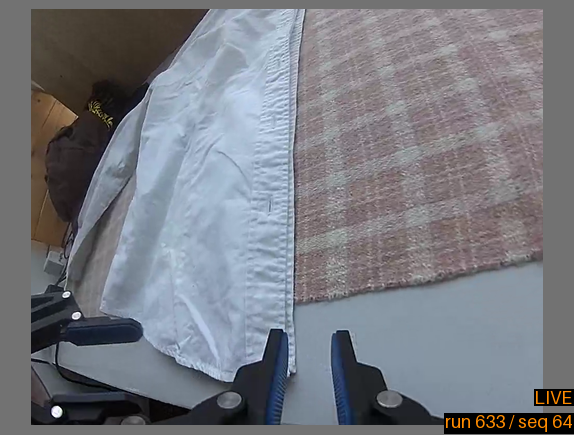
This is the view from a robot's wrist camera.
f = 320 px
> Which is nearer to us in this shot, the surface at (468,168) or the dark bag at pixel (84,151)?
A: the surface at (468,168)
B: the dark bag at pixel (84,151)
A
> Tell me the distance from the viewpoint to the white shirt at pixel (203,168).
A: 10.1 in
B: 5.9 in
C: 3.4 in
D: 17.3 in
A
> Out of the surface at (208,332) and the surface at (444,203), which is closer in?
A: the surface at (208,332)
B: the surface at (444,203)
B
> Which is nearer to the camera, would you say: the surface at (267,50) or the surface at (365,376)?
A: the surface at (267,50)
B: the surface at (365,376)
B
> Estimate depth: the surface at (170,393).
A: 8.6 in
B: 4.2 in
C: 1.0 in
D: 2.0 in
A
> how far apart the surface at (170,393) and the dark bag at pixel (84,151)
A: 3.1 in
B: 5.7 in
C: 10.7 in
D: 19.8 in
D
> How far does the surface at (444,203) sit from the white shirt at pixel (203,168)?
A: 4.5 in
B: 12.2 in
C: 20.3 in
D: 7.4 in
D
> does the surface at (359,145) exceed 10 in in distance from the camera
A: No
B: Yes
A
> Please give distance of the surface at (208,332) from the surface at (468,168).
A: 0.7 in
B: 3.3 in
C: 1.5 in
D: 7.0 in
D
